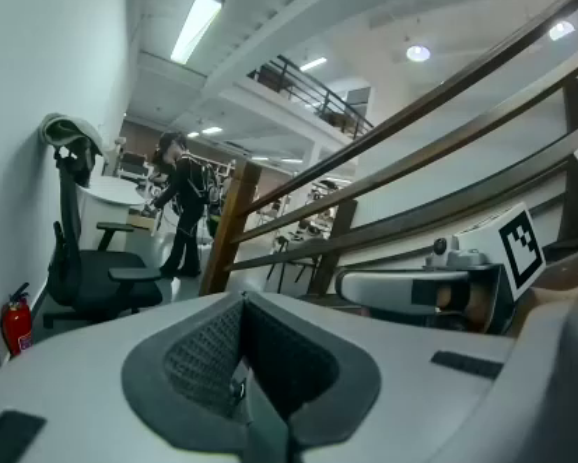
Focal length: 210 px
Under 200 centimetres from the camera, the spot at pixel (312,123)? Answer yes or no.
No
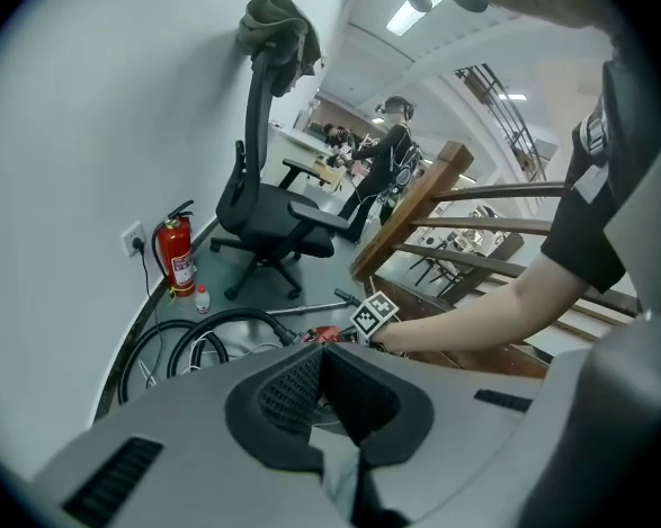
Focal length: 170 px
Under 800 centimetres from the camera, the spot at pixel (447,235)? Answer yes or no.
Yes
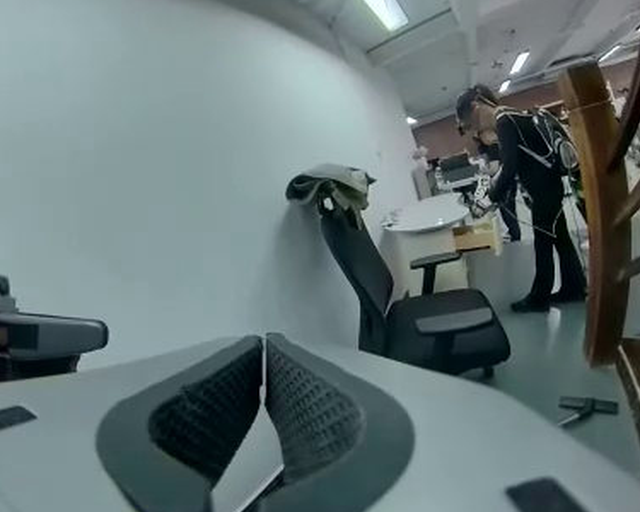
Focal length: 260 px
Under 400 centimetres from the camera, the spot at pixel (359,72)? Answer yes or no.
Yes
